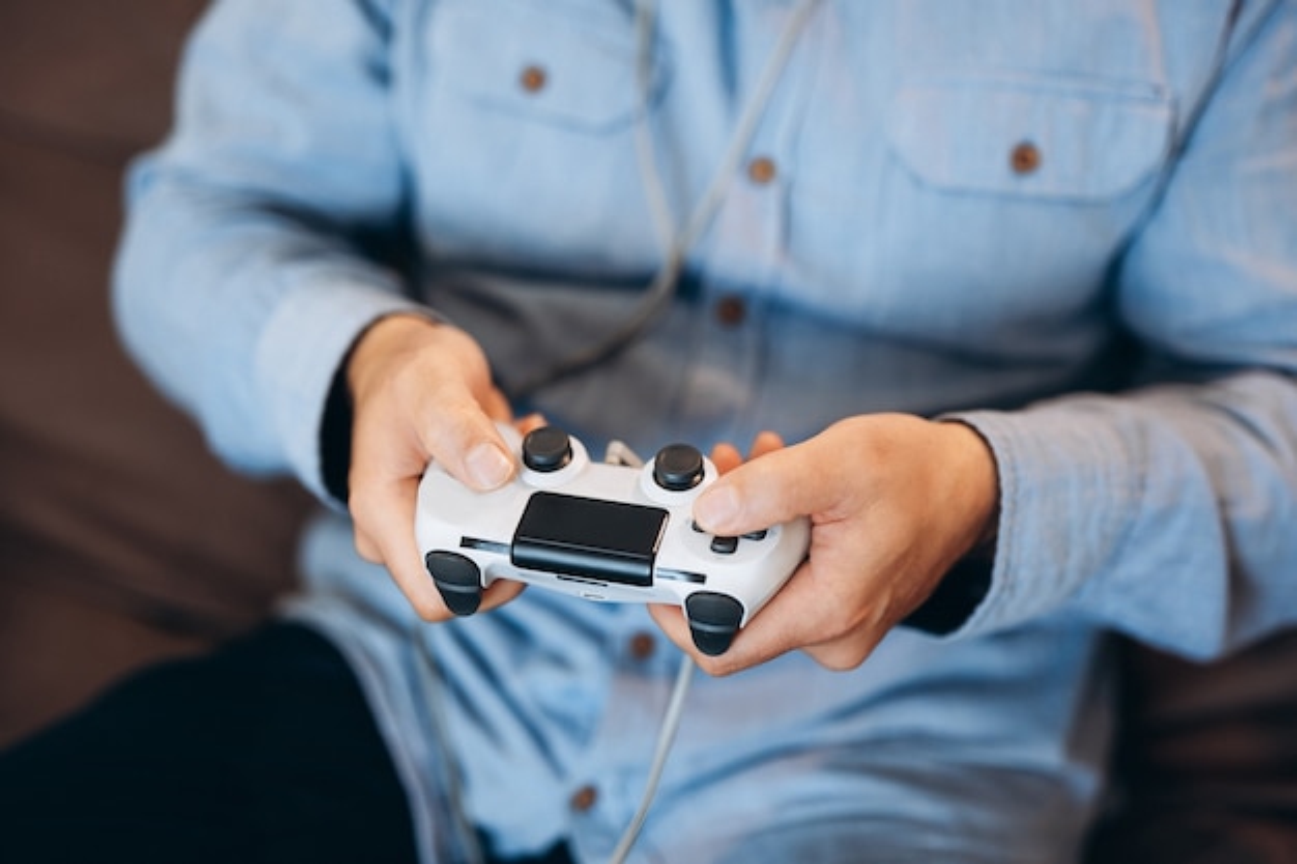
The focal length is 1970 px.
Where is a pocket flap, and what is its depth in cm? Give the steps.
Position in the image: (1028, 137)
Opposite edges: (889, 133), (1169, 144)
Size in the image = sqrt((1169 - 889)**2 + (144 - 133)**2) = 280 px
Physical size ~ 13.9 cm
Depth = focal length * physical size / size in the image = 1970 * 13.9 / 280 = 97.8 cm
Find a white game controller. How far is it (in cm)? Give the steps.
Position in the image: (601, 535)
Opposite edges: (419, 510), (796, 564)
Size in the image = sqrt((796 - 419)**2 + (564 - 510)**2) = 381 px
Physical size ~ 15.3 cm
Depth = focal length * physical size / size in the image = 1970 * 15.3 / 381 = 79.1 cm
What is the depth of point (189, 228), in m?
1.02
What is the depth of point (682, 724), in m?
0.96
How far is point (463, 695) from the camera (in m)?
1.01
